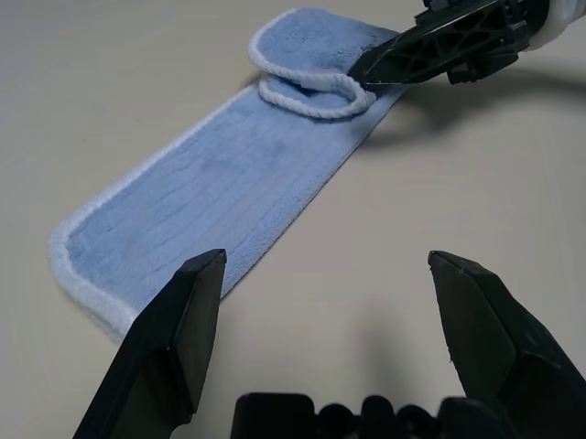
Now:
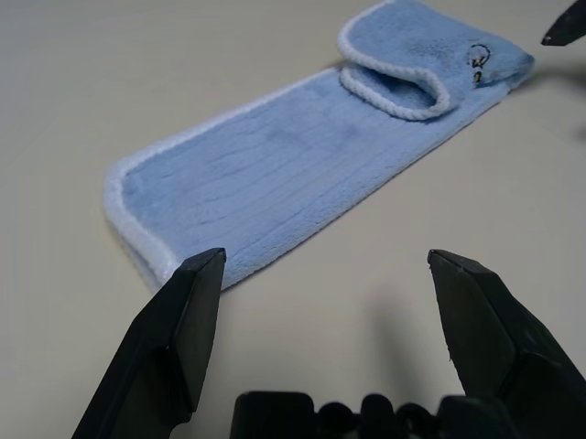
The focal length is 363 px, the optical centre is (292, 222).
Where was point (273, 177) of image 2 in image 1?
[214, 209]
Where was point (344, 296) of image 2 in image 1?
[302, 307]
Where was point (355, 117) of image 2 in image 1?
[281, 131]
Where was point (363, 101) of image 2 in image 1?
[286, 112]
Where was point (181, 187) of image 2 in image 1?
[128, 237]
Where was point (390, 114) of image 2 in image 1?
[314, 118]
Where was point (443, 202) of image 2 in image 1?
[374, 197]
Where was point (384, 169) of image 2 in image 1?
[315, 178]
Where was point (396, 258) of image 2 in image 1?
[341, 260]
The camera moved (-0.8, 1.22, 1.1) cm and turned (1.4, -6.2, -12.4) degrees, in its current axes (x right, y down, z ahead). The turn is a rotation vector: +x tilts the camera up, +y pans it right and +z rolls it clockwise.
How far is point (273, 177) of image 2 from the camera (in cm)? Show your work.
Match in image 1: (214, 209)
Lens distortion: small
Corrected for the turn = (214, 209) rotated by (-1.4, 6.2, 12.4) degrees = (258, 206)
Parallax in y = 206 - 177 = 29 px
Pixels from centre = 206 - 222 = -16 px
Depth = (focal length × move down - pixels from centre × move ahead) / parallax = (363 × 1.22 - (-16) × 1.1) / 29 = (442.86 - (-17.6)) / 29 = 460.46 / 29 = 15.9 cm
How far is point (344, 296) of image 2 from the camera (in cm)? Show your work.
Match in image 1: (302, 307)
Lens distortion: small
Corrected for the turn = (302, 307) rotated by (-1.4, 6.2, 12.4) degrees = (322, 321)
Parallax in y = 321 - 296 = 25 px
Pixels from centre = 321 - 222 = 99 px
Depth = (focal length × move down - pixels from centre × move ahead) / parallax = (363 × 1.22 - 99 × 1.1) / 25 = (442.86 - 108.9) / 25 = 333.96 / 25 = 13.4 cm
